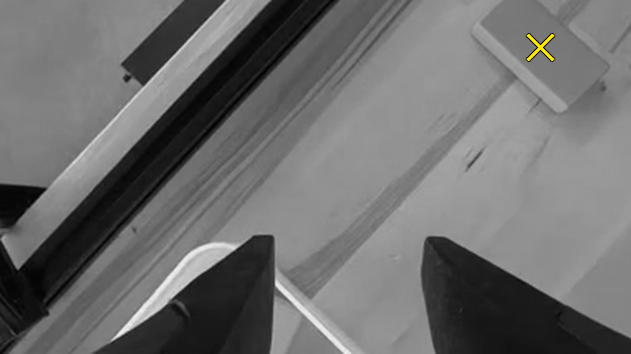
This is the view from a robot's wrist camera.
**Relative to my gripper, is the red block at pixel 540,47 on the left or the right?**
The answer is right.

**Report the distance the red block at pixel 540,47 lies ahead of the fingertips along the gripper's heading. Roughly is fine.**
The red block at pixel 540,47 is 0.17m ahead.

